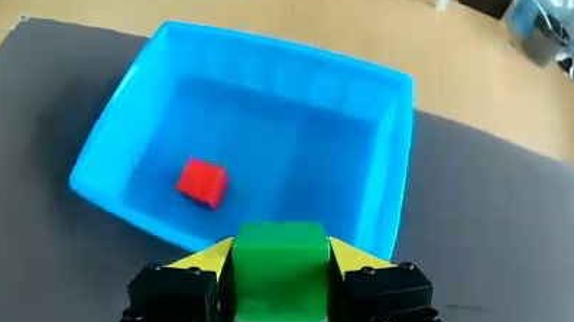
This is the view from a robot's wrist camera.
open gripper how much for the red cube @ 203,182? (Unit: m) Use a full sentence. Width-wise, the red cube @ 203,182 comes in at 0.037 meters.
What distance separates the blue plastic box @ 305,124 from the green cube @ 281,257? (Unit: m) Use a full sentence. As the crow flies, the blue plastic box @ 305,124 to the green cube @ 281,257 is 0.199 meters.
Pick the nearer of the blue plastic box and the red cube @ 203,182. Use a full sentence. Checking the blue plastic box against the red cube @ 203,182, the one with less depth is the red cube.
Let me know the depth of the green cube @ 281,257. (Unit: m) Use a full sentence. From where the picture was taken, the green cube @ 281,257 is about 0.095 meters away.
